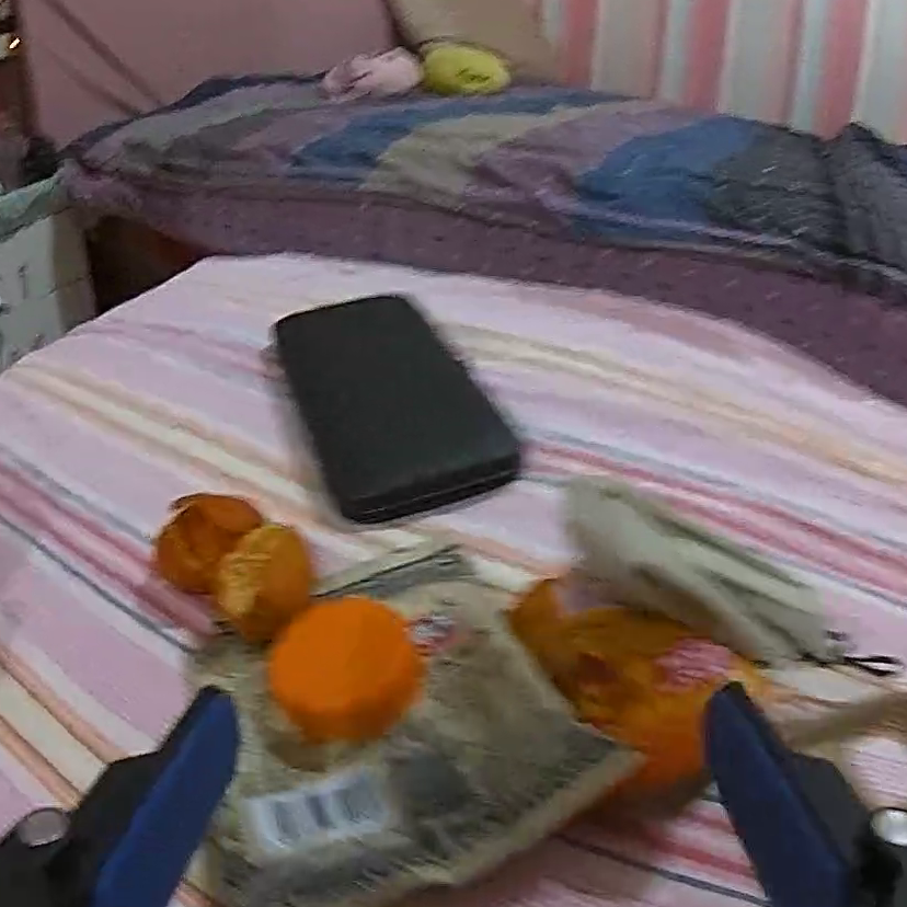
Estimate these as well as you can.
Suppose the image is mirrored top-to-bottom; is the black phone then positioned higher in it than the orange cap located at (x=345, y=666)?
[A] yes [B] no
[B] no
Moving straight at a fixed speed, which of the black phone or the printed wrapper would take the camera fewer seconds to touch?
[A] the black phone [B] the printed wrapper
[B] the printed wrapper
